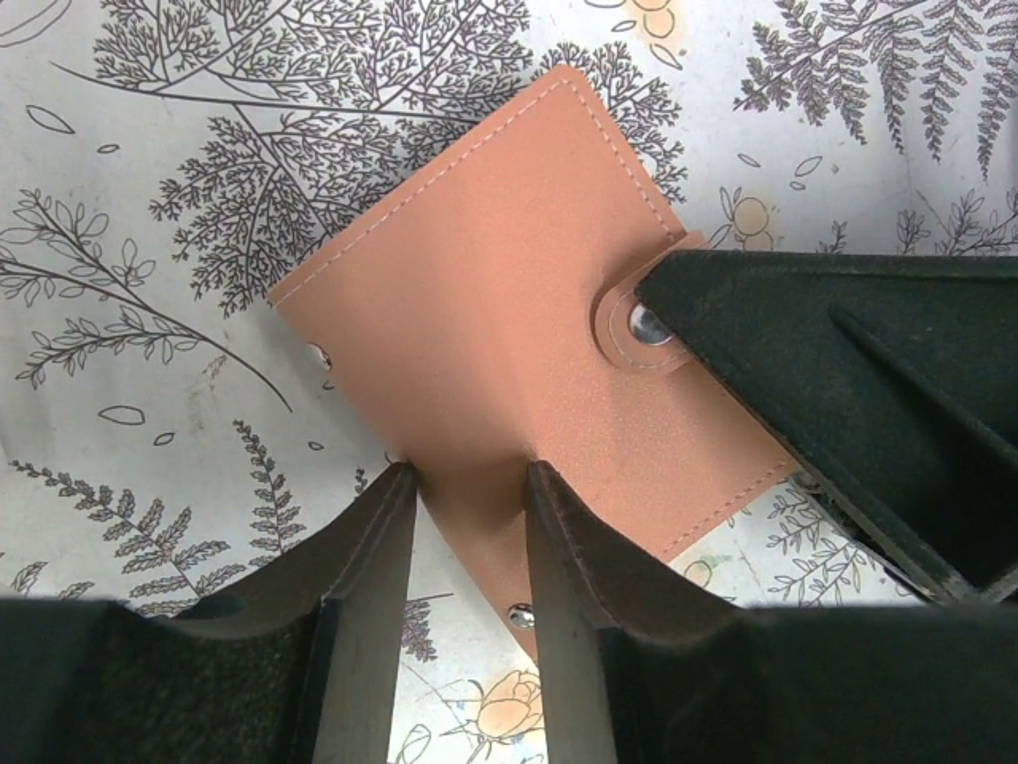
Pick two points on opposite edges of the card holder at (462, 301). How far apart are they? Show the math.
Actual span: about 10.2 cm
Opposite edges: (416, 174), (688, 547)
Span in pixels = sqrt((688 - 416)^2 + (547 - 174)^2) = 462 px
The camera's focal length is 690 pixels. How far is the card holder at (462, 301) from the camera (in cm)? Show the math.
Depth = focal length * actual span / span in pixels = 690 * 10.2 / 462 = 15.2 cm
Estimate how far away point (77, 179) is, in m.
0.134
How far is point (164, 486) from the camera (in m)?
0.144
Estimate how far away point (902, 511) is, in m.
0.120
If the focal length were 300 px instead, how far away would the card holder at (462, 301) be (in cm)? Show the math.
Depth = focal length * actual span / span in pixels = 300 * 10.2 / 462 = 6.6 cm
